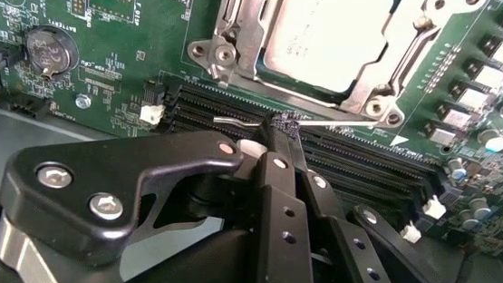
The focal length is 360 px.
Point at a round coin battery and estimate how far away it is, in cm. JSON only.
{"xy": [52, 51], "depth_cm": 16.3}
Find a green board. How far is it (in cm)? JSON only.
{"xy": [132, 35], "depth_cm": 15.9}
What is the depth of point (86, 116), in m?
0.190
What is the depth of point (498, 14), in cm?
13.4
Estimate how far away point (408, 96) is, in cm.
15.8
